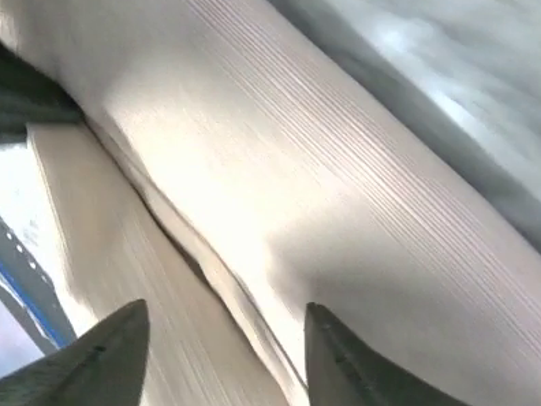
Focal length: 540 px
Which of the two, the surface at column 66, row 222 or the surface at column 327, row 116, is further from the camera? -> surface at column 66, row 222
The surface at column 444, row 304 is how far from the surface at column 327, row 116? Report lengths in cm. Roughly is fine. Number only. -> 5
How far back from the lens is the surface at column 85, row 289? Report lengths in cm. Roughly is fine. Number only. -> 16
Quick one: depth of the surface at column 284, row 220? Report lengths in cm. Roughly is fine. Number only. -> 14
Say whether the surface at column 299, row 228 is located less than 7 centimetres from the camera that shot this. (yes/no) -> no
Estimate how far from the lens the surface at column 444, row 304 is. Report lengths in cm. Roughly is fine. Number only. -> 12
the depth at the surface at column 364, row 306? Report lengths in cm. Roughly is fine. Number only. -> 14
